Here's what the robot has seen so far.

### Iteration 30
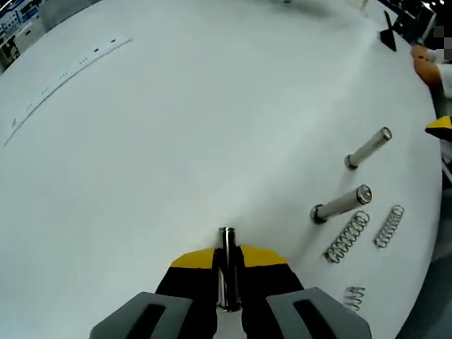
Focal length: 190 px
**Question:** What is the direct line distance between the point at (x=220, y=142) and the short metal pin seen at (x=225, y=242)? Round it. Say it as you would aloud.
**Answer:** nine centimetres


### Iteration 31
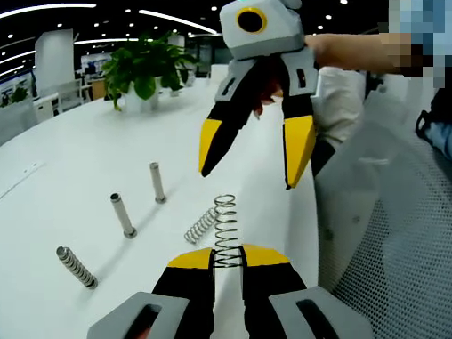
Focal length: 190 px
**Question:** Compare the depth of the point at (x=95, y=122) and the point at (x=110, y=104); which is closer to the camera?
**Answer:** the point at (x=95, y=122)

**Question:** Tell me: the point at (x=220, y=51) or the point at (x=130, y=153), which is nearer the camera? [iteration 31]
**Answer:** the point at (x=130, y=153)

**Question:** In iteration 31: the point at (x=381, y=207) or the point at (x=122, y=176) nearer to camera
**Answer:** the point at (x=381, y=207)

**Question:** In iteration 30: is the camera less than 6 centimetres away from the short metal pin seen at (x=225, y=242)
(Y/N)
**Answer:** N

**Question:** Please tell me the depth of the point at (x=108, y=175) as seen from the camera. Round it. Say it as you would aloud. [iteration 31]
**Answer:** thirty centimetres

